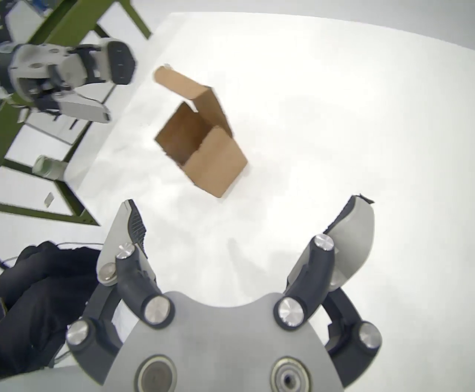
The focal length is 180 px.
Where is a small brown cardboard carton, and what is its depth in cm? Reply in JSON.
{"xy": [200, 131], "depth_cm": 27.7}
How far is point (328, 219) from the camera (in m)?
0.24
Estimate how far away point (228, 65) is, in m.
0.37
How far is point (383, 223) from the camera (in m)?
0.21
